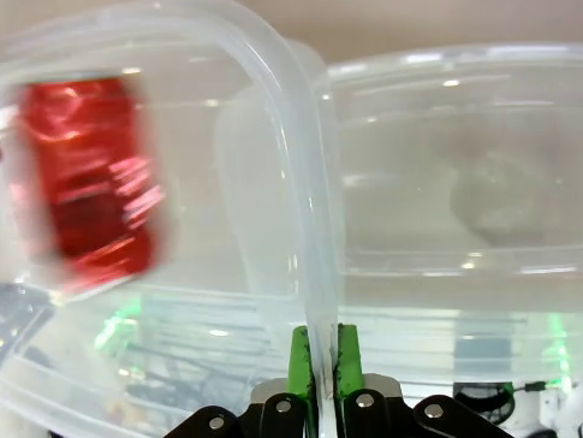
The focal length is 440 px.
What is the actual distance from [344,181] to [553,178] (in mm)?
165

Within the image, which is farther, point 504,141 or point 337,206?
point 337,206

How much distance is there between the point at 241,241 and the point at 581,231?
0.917 feet

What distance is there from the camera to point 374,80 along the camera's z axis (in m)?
0.306

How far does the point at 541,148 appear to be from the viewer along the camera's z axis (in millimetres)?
283

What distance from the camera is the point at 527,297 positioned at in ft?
1.094

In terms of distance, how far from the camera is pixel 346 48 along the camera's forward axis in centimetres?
30.3

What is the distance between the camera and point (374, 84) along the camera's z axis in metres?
0.308

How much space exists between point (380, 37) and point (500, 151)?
120 mm

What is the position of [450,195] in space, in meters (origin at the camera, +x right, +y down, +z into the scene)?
(0.122, -0.019, 0.322)

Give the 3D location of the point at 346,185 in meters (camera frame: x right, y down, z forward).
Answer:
(0.044, -0.026, 0.345)

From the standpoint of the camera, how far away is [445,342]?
0.378 meters

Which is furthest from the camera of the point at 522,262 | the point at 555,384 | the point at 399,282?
the point at 555,384

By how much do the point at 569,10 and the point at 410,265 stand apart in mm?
241

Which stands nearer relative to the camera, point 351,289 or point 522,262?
point 522,262

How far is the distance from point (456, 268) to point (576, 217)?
110 mm

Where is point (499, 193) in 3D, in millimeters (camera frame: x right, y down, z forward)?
(158, -22, 308)

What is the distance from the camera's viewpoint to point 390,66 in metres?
0.299

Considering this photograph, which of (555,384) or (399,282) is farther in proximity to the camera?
(555,384)

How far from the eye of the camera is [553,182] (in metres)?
0.290

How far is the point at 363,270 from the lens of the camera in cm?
37.4

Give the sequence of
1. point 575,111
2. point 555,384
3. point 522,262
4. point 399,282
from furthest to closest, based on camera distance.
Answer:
point 555,384 → point 399,282 → point 522,262 → point 575,111

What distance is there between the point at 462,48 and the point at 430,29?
2.6cm
